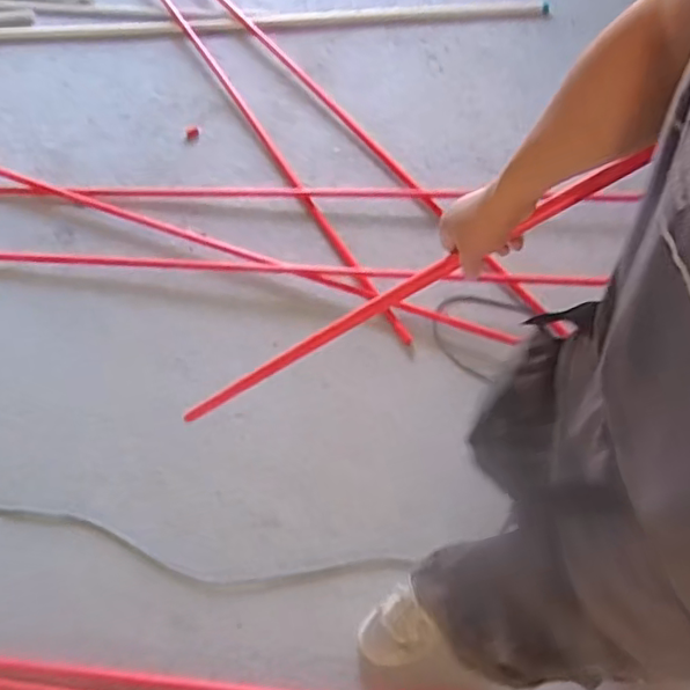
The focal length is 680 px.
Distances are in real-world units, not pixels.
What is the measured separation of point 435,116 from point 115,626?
5.030 feet

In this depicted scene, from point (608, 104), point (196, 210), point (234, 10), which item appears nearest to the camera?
point (608, 104)

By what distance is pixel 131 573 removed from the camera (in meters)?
1.41

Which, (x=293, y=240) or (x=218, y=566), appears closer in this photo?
(x=218, y=566)

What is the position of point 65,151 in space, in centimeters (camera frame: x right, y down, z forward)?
(-80.7, -56.0, 196.2)

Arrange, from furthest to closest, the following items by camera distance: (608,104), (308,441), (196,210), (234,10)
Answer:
(234,10)
(196,210)
(308,441)
(608,104)

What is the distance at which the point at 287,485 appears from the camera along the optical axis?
1.50 m

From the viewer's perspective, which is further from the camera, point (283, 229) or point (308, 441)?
point (283, 229)

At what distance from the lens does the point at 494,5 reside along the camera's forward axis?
2205mm

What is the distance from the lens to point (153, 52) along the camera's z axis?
6.900ft

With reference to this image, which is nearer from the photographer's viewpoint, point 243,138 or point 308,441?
point 308,441

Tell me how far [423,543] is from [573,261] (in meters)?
0.74

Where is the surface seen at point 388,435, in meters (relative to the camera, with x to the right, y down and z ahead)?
(0.099, 0.207, 1.552)

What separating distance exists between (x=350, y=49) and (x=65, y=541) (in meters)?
1.58

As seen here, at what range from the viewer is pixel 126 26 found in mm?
2156

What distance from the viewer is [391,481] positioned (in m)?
1.50

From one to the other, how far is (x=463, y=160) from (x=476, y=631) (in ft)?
4.64

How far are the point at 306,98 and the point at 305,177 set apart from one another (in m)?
0.32

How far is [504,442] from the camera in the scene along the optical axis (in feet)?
2.52

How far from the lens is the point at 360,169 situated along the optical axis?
6.049ft

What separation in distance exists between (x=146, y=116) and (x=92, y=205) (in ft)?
1.07

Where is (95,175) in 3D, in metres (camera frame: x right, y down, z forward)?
(-0.707, -0.480, 1.925)

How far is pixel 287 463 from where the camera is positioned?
1.52 m
